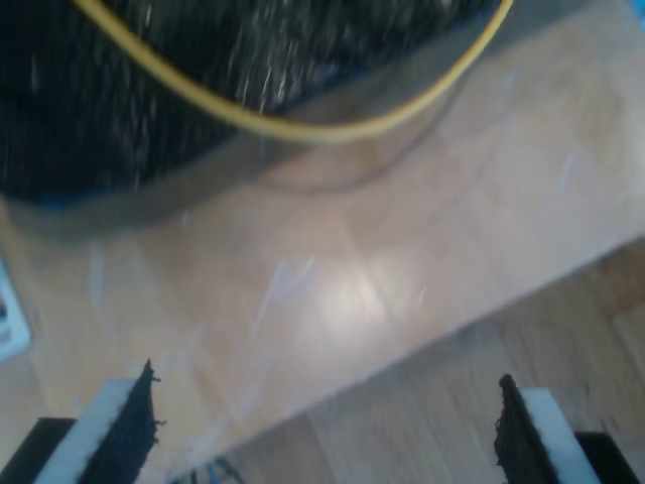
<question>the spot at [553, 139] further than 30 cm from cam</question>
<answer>Yes</answer>
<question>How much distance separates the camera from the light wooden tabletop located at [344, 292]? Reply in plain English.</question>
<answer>It's roughly 41.0 cm from the lens.</answer>
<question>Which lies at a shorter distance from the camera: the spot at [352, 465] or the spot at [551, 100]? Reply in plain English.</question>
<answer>That would be the spot at [551, 100].</answer>
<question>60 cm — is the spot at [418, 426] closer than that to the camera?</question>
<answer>No</answer>
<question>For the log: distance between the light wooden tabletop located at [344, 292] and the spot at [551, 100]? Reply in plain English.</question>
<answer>~20.0 cm</answer>
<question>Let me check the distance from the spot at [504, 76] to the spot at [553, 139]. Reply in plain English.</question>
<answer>Around 5.7 cm.</answer>
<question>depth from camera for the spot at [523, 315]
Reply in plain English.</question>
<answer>That's 115.8 cm.</answer>
